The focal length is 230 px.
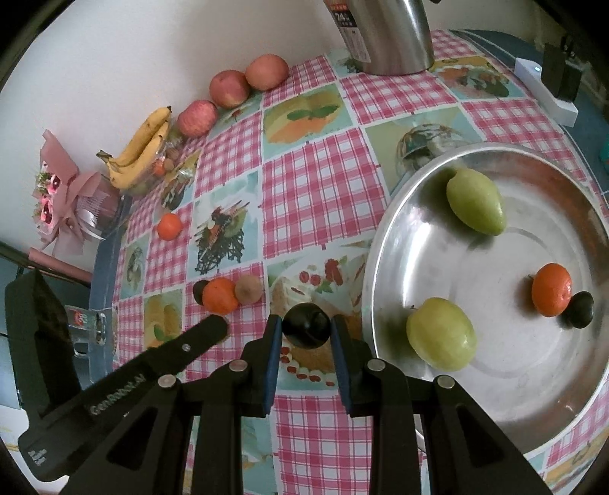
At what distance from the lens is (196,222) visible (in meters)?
0.28

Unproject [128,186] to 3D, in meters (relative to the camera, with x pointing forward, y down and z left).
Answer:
(0.359, -0.155, 0.357)

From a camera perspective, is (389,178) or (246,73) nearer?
(389,178)

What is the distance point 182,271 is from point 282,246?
14.9 cm

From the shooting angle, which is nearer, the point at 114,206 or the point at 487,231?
the point at 487,231

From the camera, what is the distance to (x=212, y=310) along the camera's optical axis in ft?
0.65

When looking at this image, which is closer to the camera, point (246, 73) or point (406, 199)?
point (406, 199)

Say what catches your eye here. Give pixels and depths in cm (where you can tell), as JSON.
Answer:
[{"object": "pink bouquet", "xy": [61, 194]}, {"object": "dark plum", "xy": [578, 309]}, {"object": "white power strip", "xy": [546, 93]}, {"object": "metal plate", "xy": [388, 236], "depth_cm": 14.0}, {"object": "tangerine", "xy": [551, 289]}]

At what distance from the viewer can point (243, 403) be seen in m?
0.06

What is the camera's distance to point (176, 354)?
0.10 m

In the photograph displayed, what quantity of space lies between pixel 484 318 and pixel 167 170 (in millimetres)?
511

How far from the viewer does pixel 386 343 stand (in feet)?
0.42

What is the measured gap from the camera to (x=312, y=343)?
115 mm

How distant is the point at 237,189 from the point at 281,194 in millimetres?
70

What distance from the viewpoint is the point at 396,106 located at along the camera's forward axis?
0.20 meters

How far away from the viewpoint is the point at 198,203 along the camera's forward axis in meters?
0.29

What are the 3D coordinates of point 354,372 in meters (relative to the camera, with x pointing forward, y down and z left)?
(0.074, 0.038, -0.018)

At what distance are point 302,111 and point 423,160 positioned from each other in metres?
0.17
